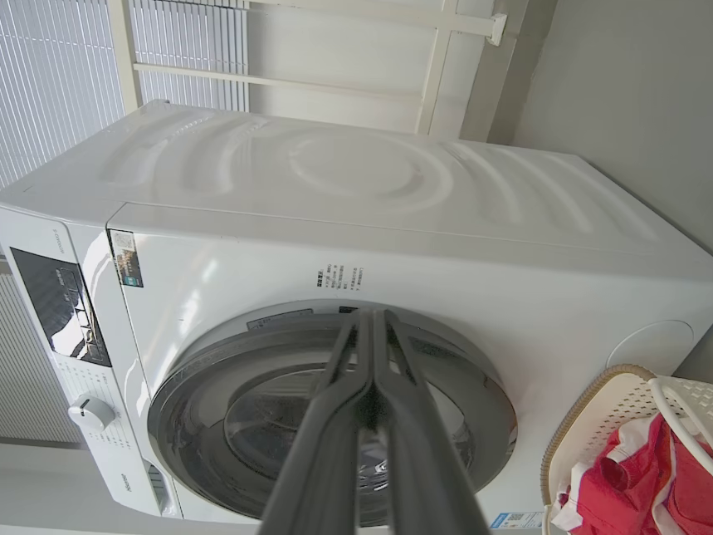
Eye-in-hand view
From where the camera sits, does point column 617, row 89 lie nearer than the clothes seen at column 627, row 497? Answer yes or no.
no
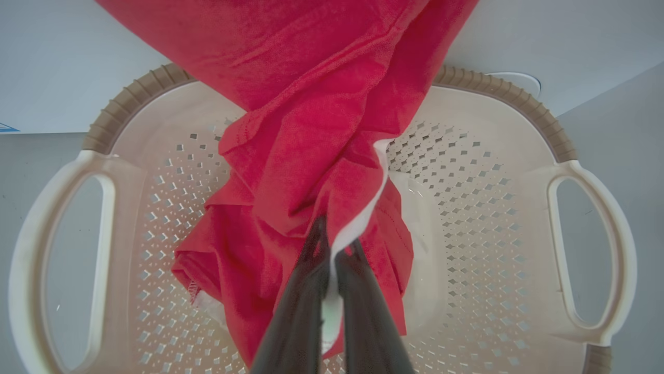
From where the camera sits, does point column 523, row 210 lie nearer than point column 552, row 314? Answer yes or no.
no
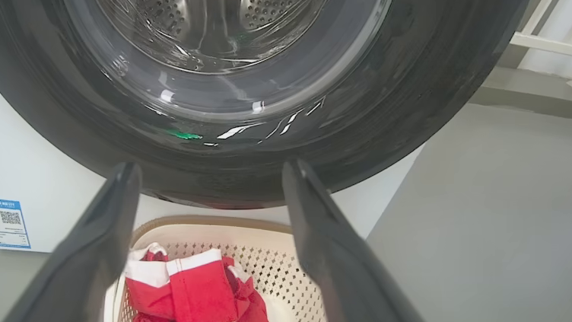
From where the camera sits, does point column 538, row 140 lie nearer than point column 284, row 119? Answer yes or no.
no
